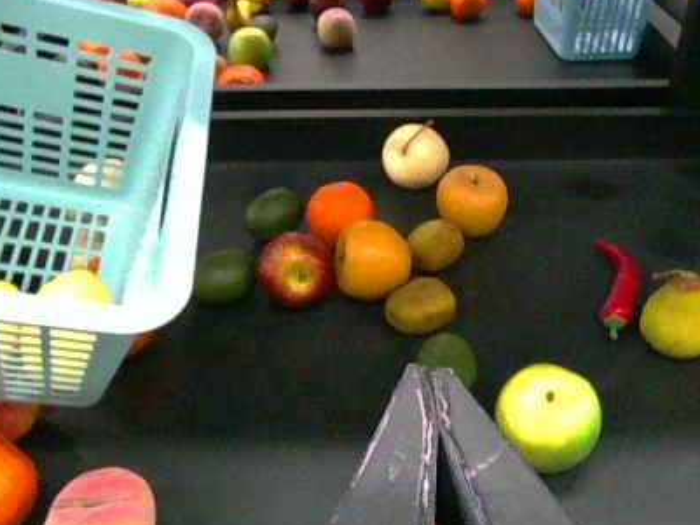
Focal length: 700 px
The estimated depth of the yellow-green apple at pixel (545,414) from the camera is 0.54 m.
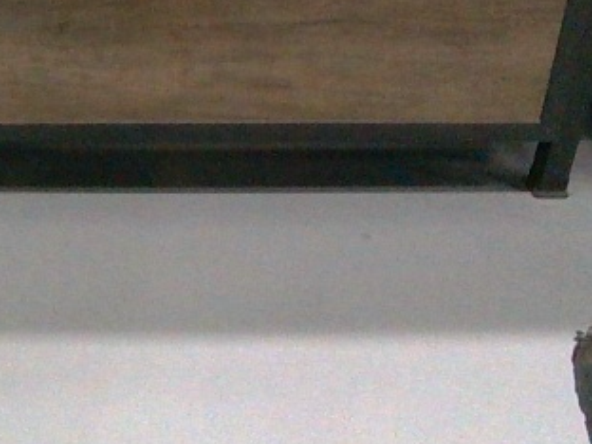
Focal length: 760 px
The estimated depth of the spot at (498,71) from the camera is 0.99 m.
